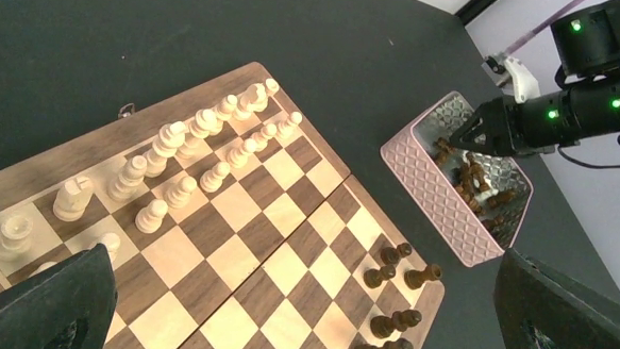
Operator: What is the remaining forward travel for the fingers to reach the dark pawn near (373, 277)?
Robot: approximately 0.184 m
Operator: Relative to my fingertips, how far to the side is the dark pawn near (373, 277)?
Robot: right: 0.054 m
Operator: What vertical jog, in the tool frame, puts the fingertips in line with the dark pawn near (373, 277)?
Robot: down: 0.183 m
